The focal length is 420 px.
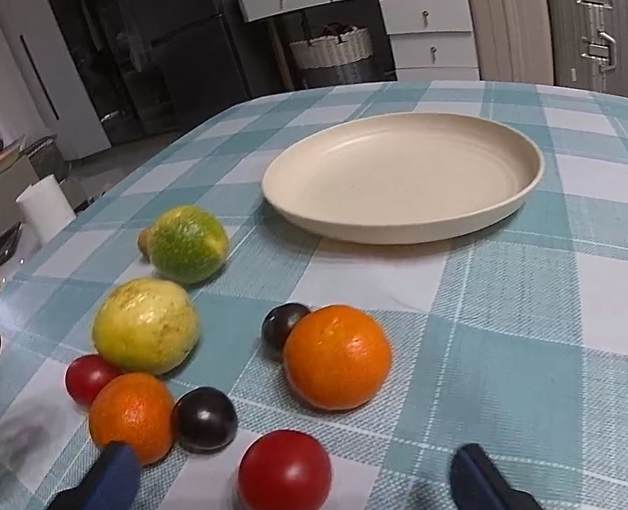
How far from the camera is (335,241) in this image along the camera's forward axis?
0.931 feet

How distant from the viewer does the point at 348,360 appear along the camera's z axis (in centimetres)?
16.4

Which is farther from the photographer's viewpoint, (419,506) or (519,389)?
(519,389)

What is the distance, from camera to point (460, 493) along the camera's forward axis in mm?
95

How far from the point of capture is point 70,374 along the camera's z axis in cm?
19.2

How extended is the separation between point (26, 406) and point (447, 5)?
196.9 centimetres

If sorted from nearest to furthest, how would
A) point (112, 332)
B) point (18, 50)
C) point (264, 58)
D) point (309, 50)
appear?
point (112, 332) < point (309, 50) < point (264, 58) < point (18, 50)

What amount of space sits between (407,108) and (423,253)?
1.114ft

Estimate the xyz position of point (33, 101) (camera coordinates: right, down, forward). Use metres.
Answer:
(-2.480, -1.550, 3.032)

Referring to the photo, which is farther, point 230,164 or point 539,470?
point 230,164

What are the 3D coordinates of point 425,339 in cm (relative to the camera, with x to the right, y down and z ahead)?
(5.5, 4.0, 19.8)

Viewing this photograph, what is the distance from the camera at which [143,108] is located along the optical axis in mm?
2725

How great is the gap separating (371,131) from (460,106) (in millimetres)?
182

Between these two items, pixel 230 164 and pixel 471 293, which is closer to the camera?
pixel 471 293

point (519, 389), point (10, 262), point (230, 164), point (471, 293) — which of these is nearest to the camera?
point (519, 389)

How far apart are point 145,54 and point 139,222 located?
2.56 meters

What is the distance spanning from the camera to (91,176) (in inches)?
107.79

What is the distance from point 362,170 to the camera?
364mm

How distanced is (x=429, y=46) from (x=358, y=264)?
1.84m

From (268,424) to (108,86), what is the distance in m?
3.30

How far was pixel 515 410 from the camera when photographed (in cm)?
15.6

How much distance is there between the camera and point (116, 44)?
2474 mm

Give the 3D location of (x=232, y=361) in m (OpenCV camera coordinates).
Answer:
(-0.043, 0.055, 0.210)
